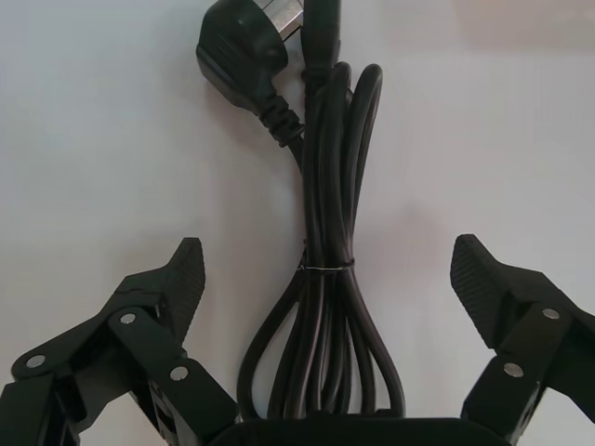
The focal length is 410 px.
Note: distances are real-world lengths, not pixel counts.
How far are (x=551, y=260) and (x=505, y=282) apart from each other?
0.12 meters

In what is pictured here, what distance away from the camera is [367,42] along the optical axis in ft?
0.61

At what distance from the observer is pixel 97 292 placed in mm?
156

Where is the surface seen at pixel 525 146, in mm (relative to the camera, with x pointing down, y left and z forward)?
(-40, -118, 207)

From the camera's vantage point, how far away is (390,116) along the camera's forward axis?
188 mm

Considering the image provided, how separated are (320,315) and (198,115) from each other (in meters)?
0.09

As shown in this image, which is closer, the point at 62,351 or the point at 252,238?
the point at 62,351

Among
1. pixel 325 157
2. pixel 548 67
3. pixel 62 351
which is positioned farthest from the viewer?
pixel 548 67

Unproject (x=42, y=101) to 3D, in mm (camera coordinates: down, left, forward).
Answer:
(-45, 95, 152)

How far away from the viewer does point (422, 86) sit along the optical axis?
0.634 feet

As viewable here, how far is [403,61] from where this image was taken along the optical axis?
0.19 m

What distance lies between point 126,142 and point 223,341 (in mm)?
88

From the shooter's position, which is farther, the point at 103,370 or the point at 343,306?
the point at 343,306

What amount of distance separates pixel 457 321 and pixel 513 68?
0.13m

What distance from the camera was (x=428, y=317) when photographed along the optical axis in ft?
0.61

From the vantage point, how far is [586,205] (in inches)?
8.49

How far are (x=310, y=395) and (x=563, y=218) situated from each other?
164mm

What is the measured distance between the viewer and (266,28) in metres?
0.15

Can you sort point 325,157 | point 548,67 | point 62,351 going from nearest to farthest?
point 62,351 < point 325,157 < point 548,67

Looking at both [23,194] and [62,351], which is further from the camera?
[23,194]

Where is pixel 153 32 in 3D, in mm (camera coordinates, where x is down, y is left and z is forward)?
(-76, 57, 163)

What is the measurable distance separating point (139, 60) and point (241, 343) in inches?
4.76

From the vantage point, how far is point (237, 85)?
15.2cm
